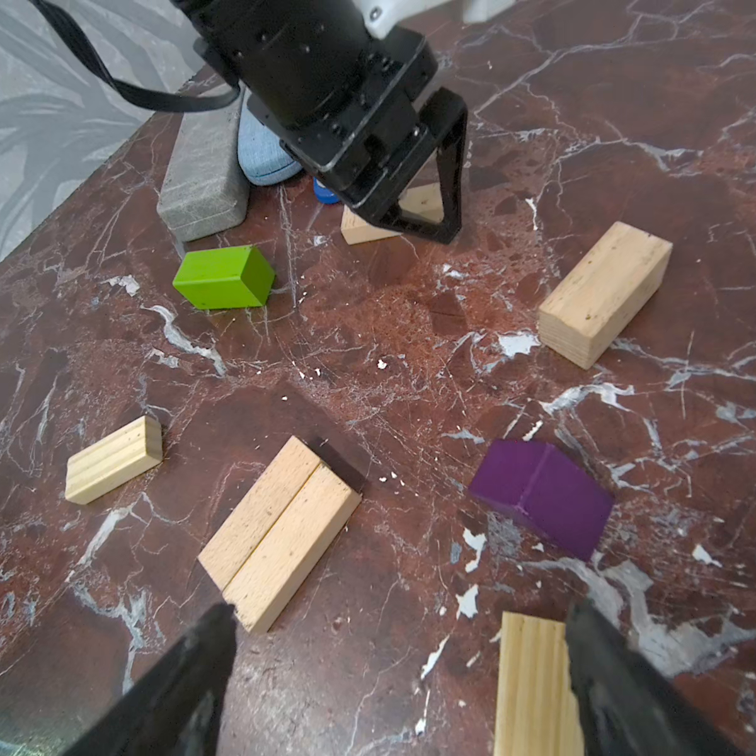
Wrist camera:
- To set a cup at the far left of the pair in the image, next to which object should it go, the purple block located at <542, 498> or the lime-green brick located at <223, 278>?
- the lime-green brick
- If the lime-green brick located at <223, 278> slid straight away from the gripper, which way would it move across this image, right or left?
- left
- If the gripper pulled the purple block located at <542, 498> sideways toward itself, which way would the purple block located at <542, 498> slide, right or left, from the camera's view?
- left
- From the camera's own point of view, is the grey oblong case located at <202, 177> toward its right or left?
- left
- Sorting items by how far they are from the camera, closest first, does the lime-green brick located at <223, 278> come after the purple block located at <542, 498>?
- yes
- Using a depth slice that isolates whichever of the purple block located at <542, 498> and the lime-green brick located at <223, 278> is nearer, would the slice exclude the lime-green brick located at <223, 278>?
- yes
